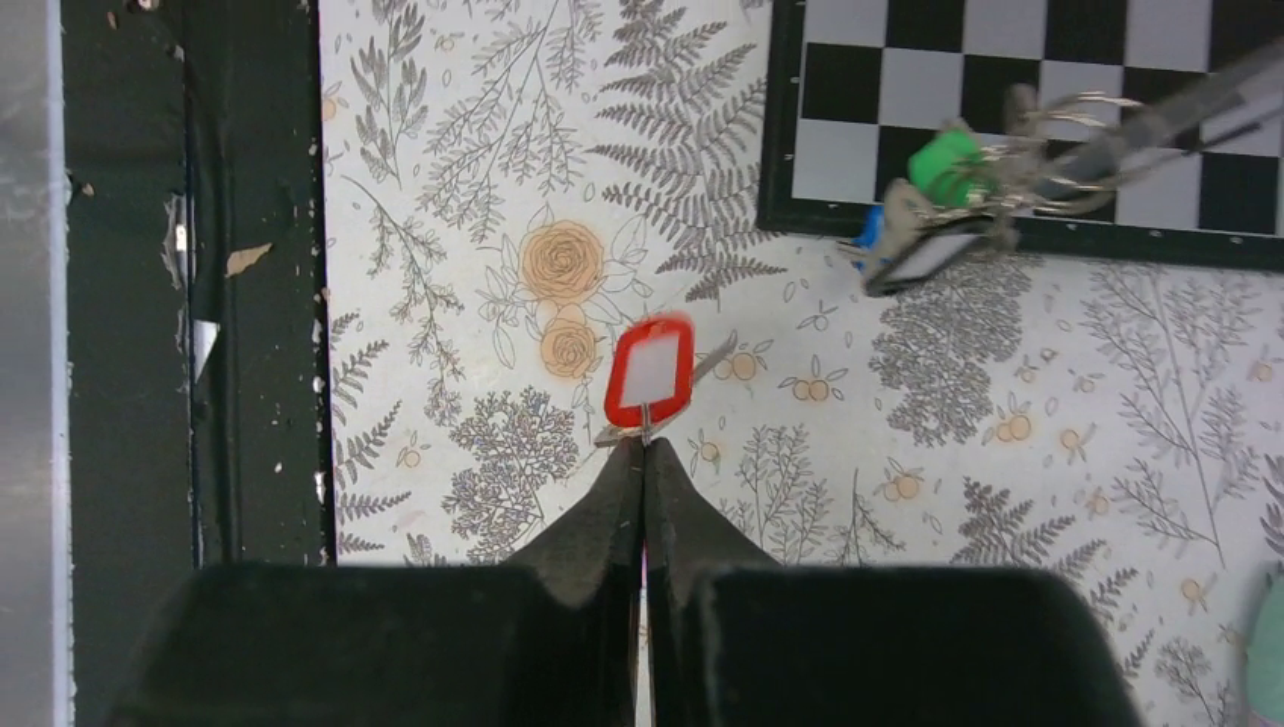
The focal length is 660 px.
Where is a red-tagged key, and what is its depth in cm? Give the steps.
Position in the image: (651, 371)
Endpoints: (610, 371), (692, 371)
Apparent size = 692 − 610 = 82 px
True size ≈ 2.1 cm
Depth = focal length × true size ÷ apparent size = 660 × 2.1 ÷ 82 = 16.9 cm
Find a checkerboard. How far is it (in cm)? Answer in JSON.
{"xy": [1060, 46], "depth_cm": 29.1}
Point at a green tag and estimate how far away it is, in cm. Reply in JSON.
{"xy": [950, 164], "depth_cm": 18.5}
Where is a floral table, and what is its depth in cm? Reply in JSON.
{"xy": [455, 227], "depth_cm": 31.3}
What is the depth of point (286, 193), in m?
0.314
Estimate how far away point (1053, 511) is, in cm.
30.4
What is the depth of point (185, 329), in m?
0.307
